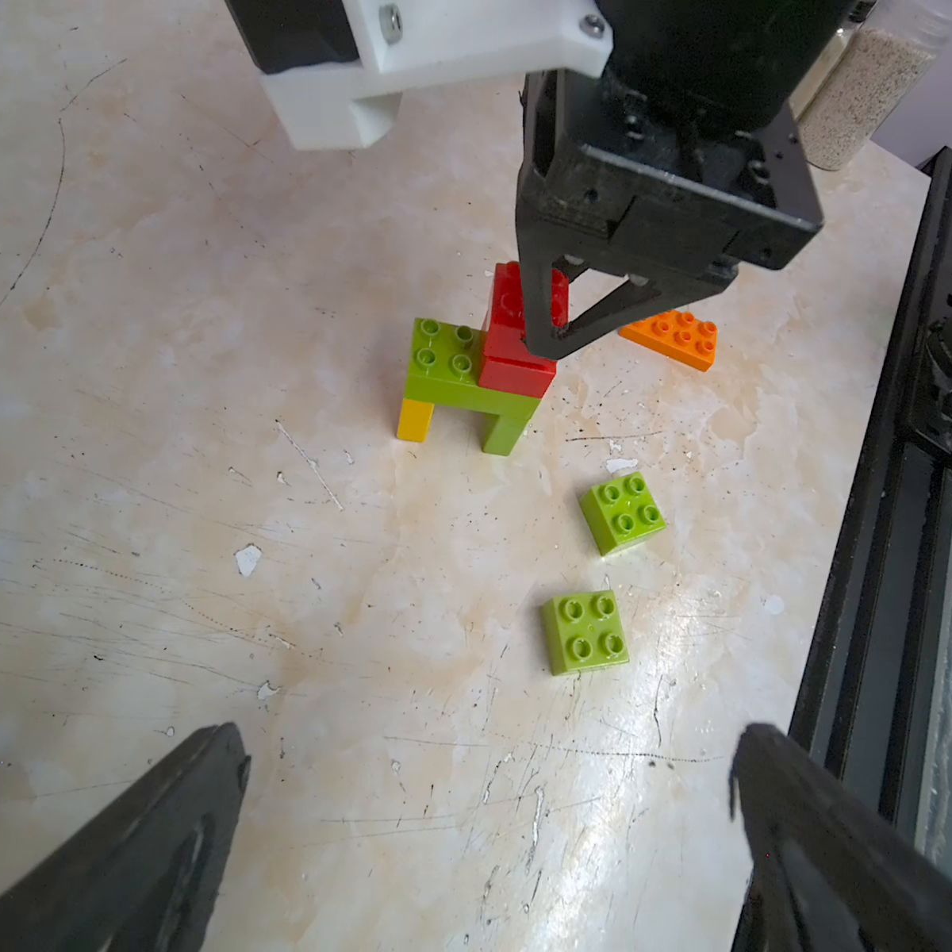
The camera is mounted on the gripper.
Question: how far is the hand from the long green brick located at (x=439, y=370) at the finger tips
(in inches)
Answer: 6.8 in

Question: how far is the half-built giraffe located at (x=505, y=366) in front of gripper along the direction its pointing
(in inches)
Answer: 6.3 in

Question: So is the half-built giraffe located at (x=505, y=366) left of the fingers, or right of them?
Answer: right

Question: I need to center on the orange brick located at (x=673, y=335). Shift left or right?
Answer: right

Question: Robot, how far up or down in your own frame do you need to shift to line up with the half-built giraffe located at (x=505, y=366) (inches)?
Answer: up: 0.6 in

